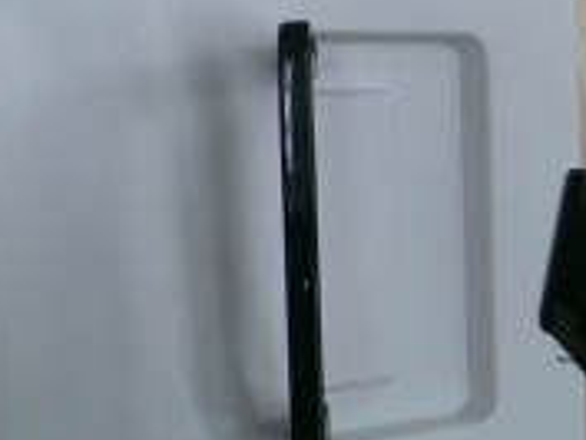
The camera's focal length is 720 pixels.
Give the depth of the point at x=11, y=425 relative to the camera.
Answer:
Approximately 165 mm.
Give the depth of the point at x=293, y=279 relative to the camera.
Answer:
Approximately 158 mm.
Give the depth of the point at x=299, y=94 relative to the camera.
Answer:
Approximately 154 mm.
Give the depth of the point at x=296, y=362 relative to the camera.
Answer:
Approximately 160 mm.
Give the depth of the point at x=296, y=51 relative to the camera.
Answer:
Approximately 152 mm.
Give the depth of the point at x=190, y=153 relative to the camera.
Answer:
Approximately 178 mm.
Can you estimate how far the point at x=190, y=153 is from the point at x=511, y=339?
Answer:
Roughly 111 mm in a straight line.
